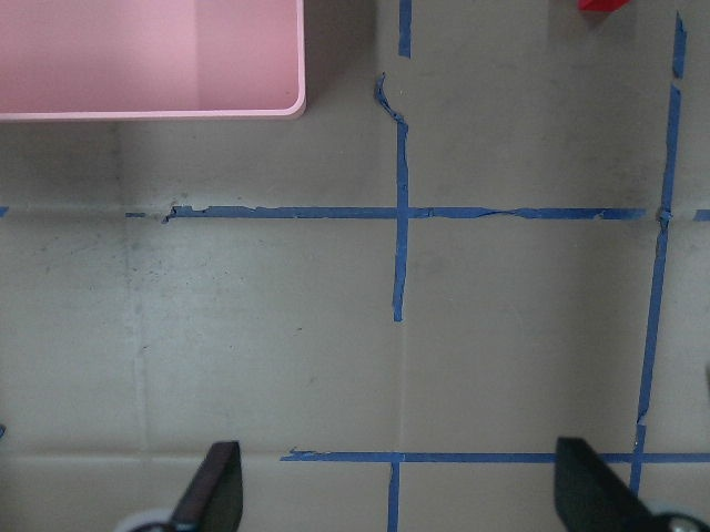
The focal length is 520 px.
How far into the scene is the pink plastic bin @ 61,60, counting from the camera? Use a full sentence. The depth of the pink plastic bin @ 61,60 is 44.1 centimeters.
